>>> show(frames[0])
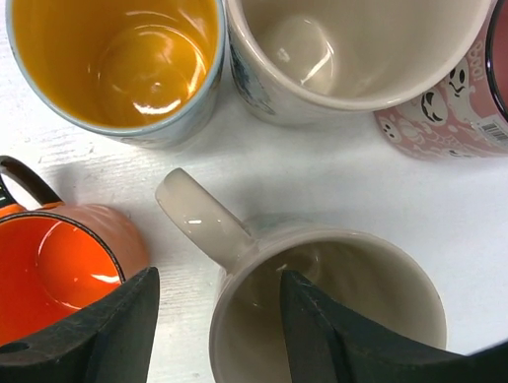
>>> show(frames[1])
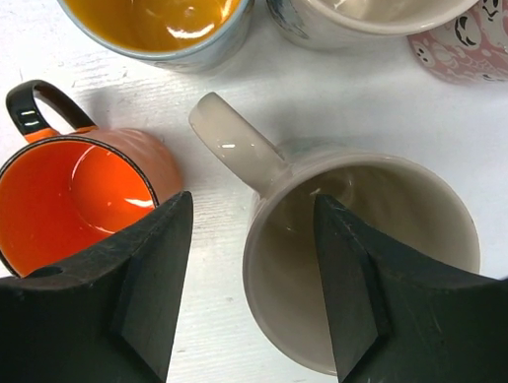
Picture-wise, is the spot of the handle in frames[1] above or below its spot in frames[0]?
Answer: above
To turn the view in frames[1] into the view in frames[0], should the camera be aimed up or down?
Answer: up
